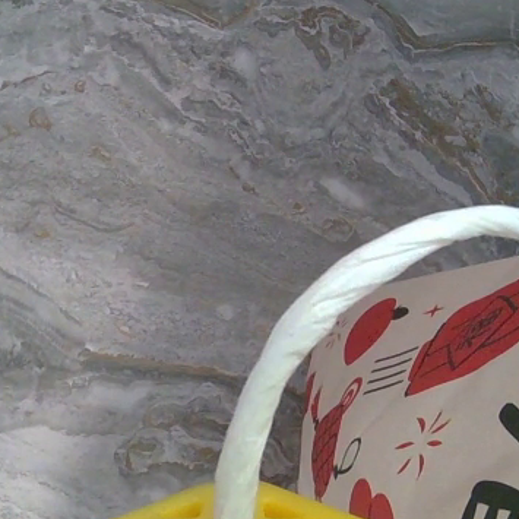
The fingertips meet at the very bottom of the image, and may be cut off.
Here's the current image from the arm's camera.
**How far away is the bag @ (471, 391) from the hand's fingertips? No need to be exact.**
My estimate: 8 centimetres.

